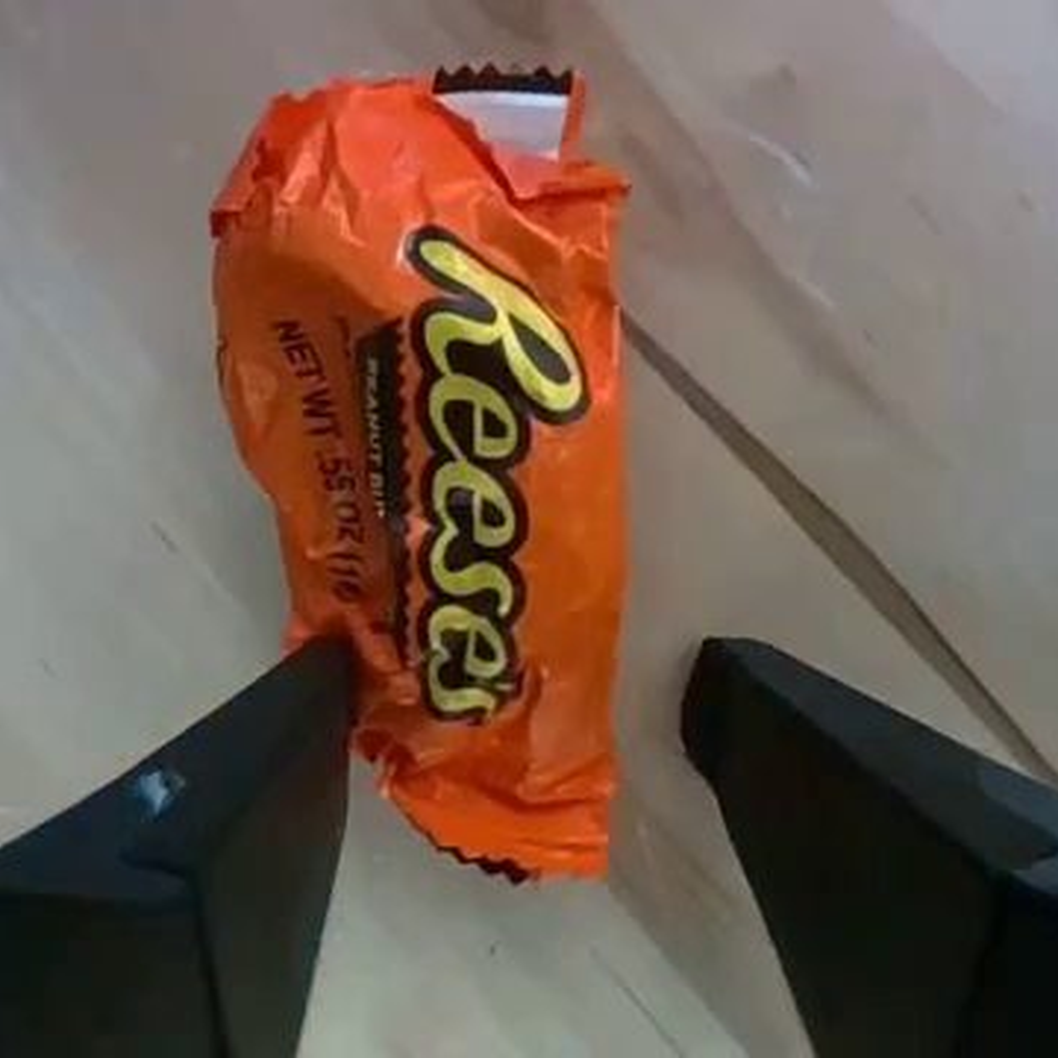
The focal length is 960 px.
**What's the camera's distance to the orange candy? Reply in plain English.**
The camera is separated from the orange candy by 0.08 m.

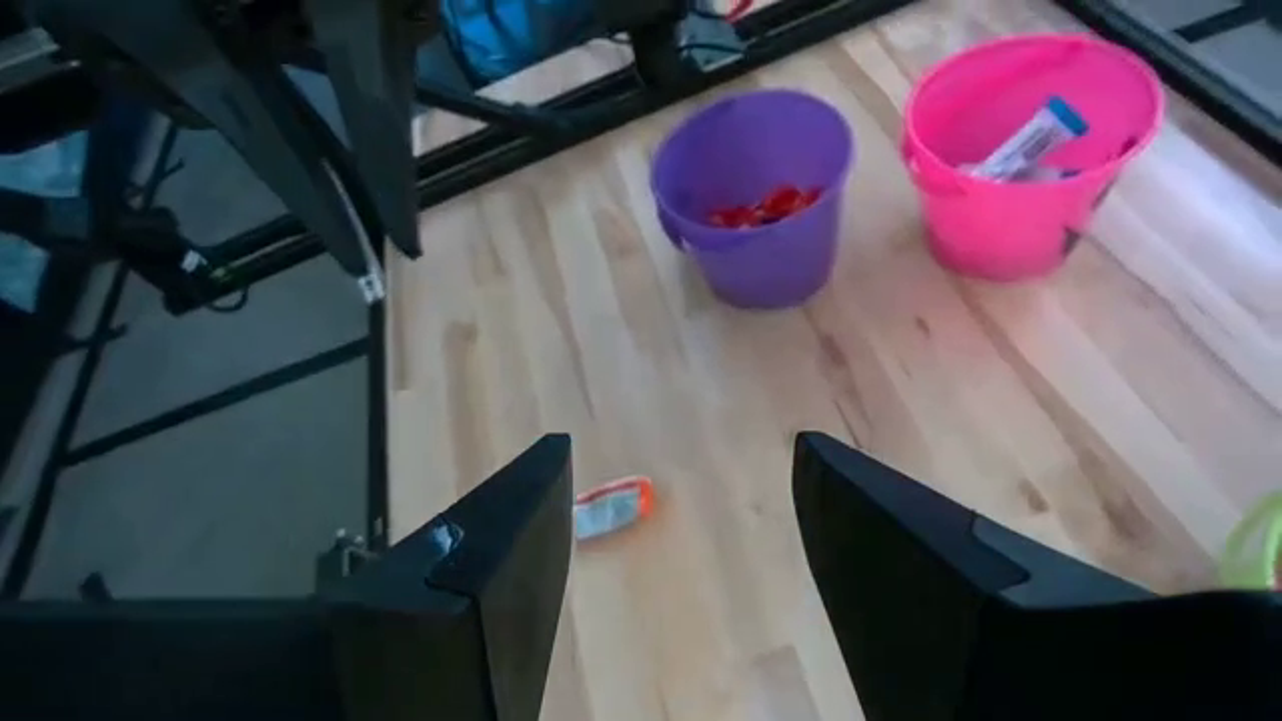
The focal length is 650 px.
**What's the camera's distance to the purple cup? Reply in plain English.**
The camera is separated from the purple cup by 0.56 m.

